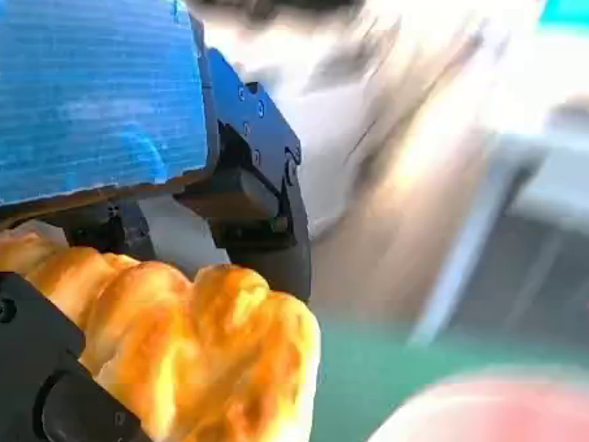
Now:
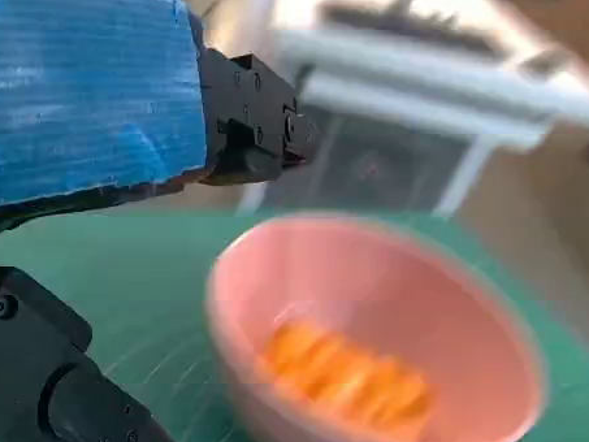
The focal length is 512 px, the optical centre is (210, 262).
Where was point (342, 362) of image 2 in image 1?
out of view
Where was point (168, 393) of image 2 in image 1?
out of view
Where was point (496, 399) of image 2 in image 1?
out of view
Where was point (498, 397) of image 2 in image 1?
out of view
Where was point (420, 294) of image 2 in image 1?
out of view
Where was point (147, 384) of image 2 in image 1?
out of view
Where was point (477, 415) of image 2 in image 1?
out of view
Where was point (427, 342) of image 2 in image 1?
out of view
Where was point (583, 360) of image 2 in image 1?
out of view
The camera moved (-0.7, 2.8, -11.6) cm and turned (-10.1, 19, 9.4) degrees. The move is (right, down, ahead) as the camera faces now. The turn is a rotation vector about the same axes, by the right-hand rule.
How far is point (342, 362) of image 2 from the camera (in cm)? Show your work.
Match in image 1: out of view, so can't triangulate
Depth: about 30.5 cm
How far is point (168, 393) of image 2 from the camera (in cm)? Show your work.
Match in image 1: out of view, so can't triangulate
Depth: about 34.8 cm
